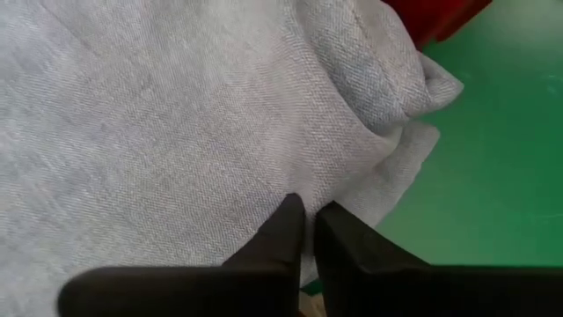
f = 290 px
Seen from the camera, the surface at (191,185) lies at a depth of 5.2in.
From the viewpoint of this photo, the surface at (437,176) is 7.3in away.
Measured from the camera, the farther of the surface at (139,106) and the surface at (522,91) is the surface at (522,91).
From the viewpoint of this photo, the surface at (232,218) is 5.0in away.
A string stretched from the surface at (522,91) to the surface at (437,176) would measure 3.7in.
